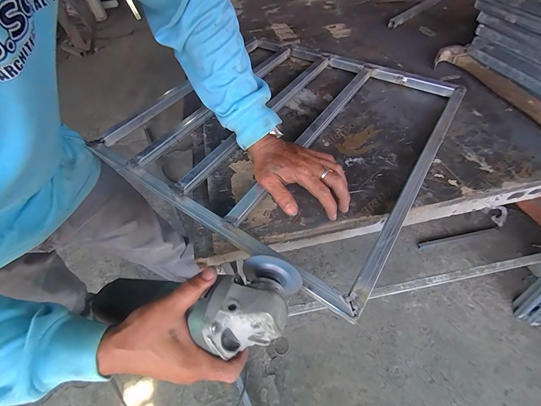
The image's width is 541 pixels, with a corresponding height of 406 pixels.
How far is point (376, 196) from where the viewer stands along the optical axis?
400 millimetres

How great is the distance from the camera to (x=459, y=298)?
3.253 feet

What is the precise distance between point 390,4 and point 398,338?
1.20 meters

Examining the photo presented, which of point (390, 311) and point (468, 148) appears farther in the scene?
point (390, 311)

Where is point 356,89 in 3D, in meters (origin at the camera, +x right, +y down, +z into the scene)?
(0.189, -0.251, 0.556)

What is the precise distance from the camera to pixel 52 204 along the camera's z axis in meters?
0.43

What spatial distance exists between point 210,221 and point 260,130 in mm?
154

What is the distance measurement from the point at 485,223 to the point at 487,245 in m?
0.12

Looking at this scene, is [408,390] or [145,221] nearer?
[145,221]

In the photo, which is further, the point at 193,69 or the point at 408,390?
the point at 408,390

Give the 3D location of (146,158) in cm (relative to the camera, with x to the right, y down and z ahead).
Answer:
(-22.7, -8.2, 46.1)

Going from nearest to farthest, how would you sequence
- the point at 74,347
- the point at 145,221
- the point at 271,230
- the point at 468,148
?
the point at 74,347, the point at 271,230, the point at 468,148, the point at 145,221

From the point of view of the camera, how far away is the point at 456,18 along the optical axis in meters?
0.77

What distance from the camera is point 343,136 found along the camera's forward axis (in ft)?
1.61

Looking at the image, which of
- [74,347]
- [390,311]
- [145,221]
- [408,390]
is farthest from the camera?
[390,311]

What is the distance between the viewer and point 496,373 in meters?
0.83

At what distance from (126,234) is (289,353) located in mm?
706

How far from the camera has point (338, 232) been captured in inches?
16.07

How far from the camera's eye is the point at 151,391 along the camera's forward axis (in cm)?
87.4

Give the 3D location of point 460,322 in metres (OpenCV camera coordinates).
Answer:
(0.706, 0.444, 0.939)

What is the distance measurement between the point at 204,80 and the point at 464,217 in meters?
1.32

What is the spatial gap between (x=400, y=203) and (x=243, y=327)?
10.86 inches

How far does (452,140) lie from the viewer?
0.47 m
